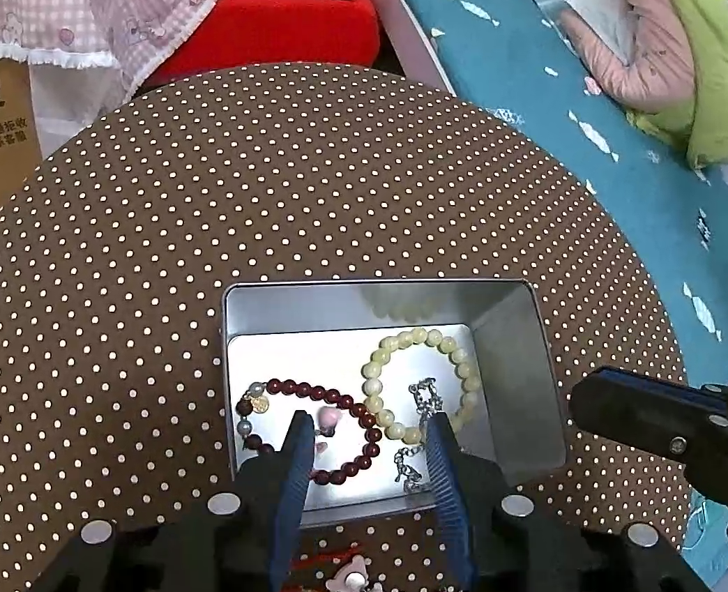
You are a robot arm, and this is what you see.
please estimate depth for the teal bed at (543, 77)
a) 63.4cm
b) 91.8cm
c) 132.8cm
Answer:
b
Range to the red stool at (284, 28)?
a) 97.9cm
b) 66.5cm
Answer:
a
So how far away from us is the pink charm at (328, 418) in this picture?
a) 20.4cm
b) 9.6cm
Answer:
a
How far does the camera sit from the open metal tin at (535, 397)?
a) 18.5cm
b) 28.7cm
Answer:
a
